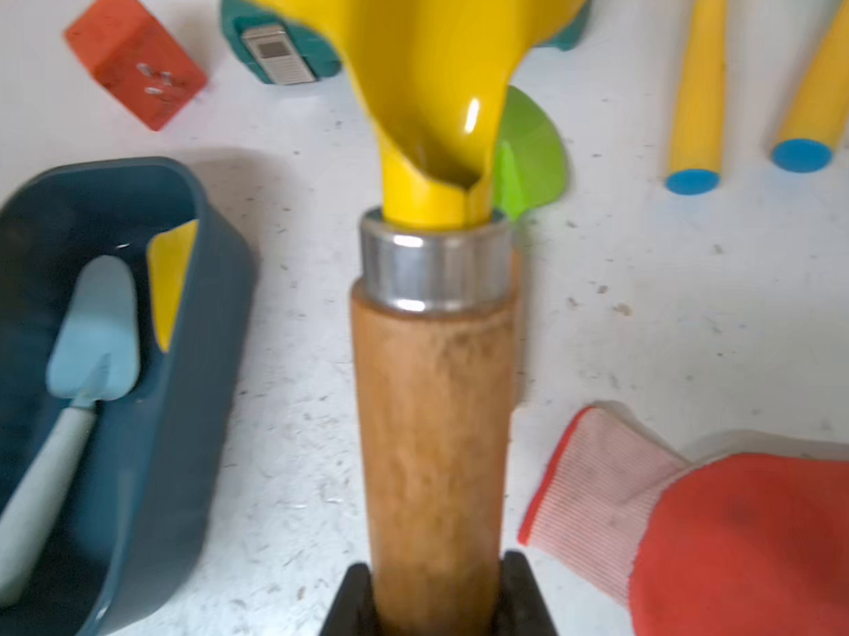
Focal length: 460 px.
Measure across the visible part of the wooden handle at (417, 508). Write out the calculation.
Real span ≈ 2.0 cm
Endpoints: (367, 507), (502, 511)
Apparent span = √((502 − 367)² + (511 − 507)²) = 135 px
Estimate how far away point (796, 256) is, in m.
0.225
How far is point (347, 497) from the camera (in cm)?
24.5
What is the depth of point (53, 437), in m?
0.280
